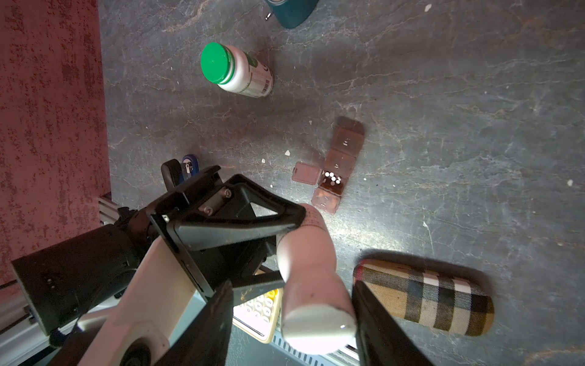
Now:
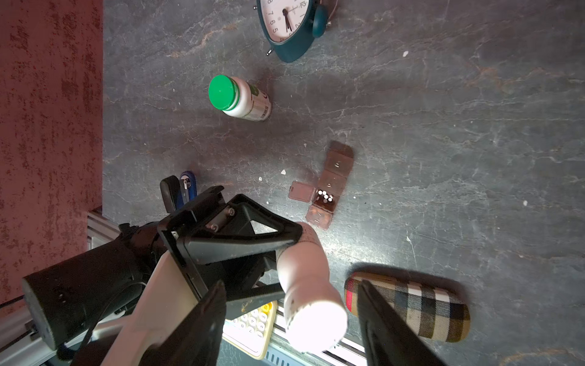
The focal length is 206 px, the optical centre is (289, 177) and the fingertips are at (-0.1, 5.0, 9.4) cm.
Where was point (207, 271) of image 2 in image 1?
[202, 258]
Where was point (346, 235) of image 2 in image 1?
[355, 220]
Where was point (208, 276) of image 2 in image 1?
[203, 263]
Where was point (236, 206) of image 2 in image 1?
[233, 186]
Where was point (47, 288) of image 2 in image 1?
[34, 273]
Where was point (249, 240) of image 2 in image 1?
[245, 224]
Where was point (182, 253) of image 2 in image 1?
[173, 238]
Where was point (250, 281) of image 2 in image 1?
[251, 267]
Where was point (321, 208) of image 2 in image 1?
[328, 191]
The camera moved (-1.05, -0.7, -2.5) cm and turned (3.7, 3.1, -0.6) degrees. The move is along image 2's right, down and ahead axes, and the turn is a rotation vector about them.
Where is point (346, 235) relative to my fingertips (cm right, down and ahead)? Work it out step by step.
Same point in image 1: (355, 220)
Lens distortion: small
Without the rotation = (355, 220) rotated by (-3.7, -3.1, 0.6) degrees = (343, 234)
Parallax in x = 343 - 346 = -3 px, too small to triangulate
Depth by eye ≈ 33.9 cm
Right of the camera ≈ 9.5 cm
Down from the camera ≈ 8.9 cm
From the fingertips = (right, down, depth) - fingertips = (9.5, 8.9, 33.9) - (-0.1, 5.0, 9.4) = (9.6, 3.9, 24.5) cm
Between the fingers? no
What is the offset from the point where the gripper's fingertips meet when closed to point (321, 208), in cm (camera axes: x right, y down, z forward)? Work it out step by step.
Same point in image 1: (328, 191)
Lens distortion: small
Without the rotation = (328, 191) rotated by (-3.7, -3.1, 0.6) degrees = (317, 205)
Parallax in x = 317 - 321 = -4 px, too small to triangulate
Depth by eye ≈ 32.6 cm
Right of the camera ≈ 5.1 cm
Down from the camera ≈ 4.5 cm
From the fingertips = (right, down, depth) - fingertips = (5.1, 4.5, 32.6) - (-0.1, 5.0, 9.4) = (5.2, -0.5, 23.2) cm
Between the fingers? no
